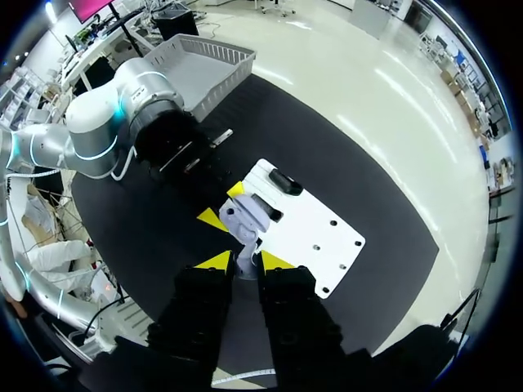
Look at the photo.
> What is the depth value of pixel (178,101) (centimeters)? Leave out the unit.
21
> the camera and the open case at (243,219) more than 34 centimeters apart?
No
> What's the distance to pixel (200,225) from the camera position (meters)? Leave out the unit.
0.33
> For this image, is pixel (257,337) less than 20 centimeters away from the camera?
No
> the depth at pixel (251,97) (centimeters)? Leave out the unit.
38
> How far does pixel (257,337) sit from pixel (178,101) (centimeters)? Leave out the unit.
48
